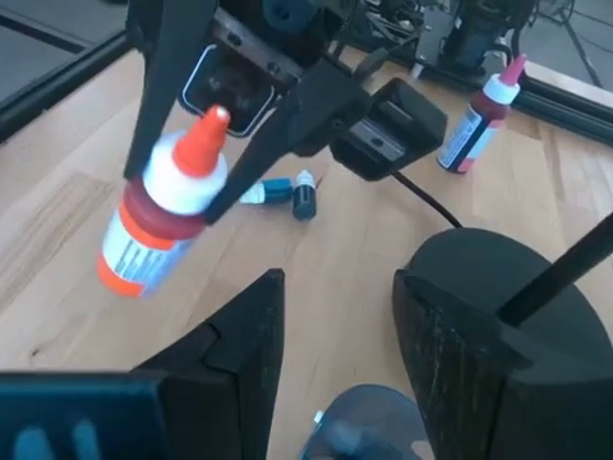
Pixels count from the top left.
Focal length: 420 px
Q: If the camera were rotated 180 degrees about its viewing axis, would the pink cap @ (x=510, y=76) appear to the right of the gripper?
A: no
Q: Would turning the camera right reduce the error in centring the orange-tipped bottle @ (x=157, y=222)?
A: no
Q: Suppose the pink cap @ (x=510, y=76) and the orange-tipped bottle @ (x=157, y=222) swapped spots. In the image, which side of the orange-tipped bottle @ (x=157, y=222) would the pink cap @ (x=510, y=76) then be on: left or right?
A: left
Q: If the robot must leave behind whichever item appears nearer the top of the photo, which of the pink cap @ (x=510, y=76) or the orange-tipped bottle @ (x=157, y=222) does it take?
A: the orange-tipped bottle
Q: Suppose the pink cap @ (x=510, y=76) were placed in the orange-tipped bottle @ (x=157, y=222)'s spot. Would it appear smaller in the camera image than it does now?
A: no
